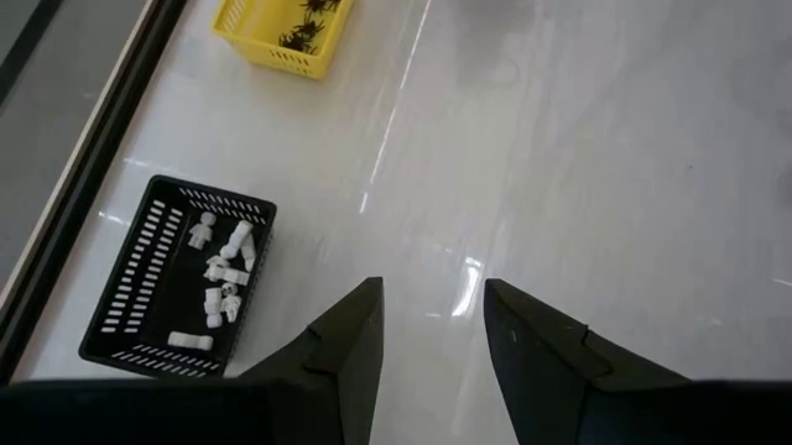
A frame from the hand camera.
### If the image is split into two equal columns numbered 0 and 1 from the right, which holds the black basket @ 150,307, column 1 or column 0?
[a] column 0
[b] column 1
[b]

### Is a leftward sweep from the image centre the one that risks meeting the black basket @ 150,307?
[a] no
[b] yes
[b]

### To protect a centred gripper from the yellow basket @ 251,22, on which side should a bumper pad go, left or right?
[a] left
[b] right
[a]

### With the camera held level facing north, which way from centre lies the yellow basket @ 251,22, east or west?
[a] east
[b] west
[b]

